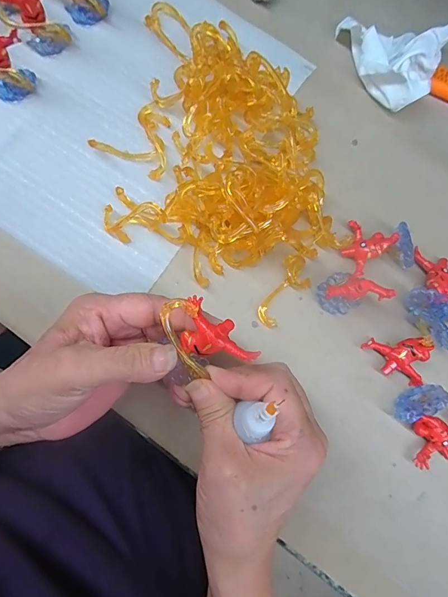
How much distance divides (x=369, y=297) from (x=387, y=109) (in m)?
0.177

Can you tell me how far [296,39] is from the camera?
0.351 metres

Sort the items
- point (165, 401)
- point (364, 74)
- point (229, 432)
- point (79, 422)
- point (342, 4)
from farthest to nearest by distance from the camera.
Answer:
point (342, 4) → point (364, 74) → point (165, 401) → point (79, 422) → point (229, 432)

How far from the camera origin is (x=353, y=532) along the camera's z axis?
25.7cm

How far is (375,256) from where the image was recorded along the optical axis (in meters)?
0.288

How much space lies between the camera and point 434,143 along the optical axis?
32.8cm

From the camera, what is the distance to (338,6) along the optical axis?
36.4cm

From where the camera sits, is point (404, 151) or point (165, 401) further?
point (404, 151)

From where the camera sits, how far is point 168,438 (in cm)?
28.3

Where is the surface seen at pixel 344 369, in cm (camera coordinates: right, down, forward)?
(9.2, 5.4, 27.8)

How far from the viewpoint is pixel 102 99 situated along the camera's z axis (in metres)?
0.333

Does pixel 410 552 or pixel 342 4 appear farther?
pixel 342 4

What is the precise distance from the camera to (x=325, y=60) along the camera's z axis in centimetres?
34.5

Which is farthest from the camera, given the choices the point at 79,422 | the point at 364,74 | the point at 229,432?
the point at 364,74

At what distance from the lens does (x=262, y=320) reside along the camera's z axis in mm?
290

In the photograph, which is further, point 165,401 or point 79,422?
point 165,401

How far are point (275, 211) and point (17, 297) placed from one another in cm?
21.3

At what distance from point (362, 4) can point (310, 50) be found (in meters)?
0.078

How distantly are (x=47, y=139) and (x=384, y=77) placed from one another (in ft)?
0.931

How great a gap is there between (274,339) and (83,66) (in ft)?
0.958

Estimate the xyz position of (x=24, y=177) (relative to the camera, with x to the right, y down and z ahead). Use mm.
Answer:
(-162, -98, 316)

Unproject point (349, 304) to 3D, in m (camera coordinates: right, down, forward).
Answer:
(0.099, 0.005, 0.288)

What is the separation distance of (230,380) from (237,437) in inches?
1.23
